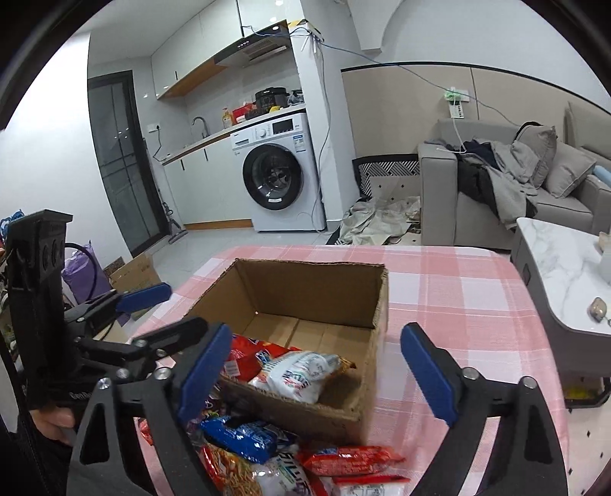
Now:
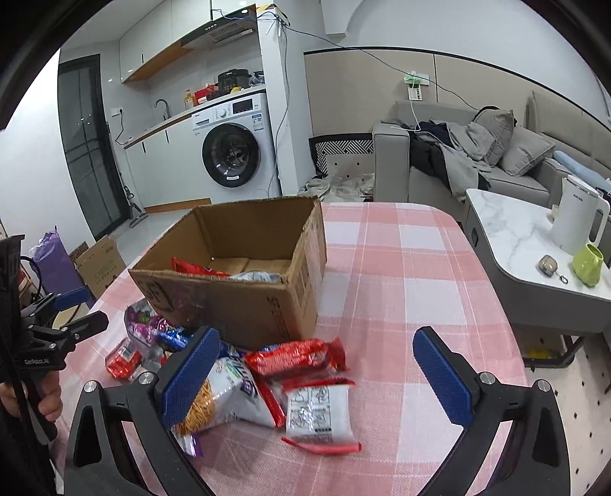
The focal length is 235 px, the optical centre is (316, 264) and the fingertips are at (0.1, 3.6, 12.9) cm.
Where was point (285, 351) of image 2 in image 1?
[345, 458]
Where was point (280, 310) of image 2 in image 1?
[345, 429]
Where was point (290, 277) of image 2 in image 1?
[361, 404]
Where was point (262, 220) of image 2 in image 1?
[318, 285]
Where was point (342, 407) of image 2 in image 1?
out of view
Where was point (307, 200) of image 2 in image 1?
[374, 269]
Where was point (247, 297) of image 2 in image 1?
[309, 415]
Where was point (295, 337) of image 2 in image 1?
[355, 441]
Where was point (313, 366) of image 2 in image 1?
[373, 473]
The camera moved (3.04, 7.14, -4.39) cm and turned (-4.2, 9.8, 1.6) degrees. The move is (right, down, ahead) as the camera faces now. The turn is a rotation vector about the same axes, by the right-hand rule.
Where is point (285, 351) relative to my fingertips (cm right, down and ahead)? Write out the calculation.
In image 1: (345, 458)
Lens distortion: too large to triangulate
Depth ≈ 20.2 cm
Right of the camera ≈ -2.8 cm
Down from the camera ≈ 8.0 cm
Offset = (right, down, depth) − fingertips = (-2.8, 8.0, 20.2) − (0.1, 3.6, 12.9) = (-2.9, 4.4, 7.3) cm
Is that point where the fingertips would close? no
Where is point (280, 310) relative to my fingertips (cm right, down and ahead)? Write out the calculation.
In image 1: (345, 429)
Lens distortion: too large to triangulate
Depth ≈ 19.7 cm
Right of the camera = (x − centre x) × depth ÷ focal length = (280 − 316) × 19.7 ÷ 235 = -3.0 cm
Down from the camera = (y − centre y) × depth ÷ focal length = (310 − 264) × 19.7 ÷ 235 = 3.9 cm
Offset = (right, down, depth) − fingertips = (-3.0, 3.9, 19.7) − (0.1, 3.6, 12.9) = (-3.1, 0.3, 6.8) cm
Is that point where the fingertips would close? no
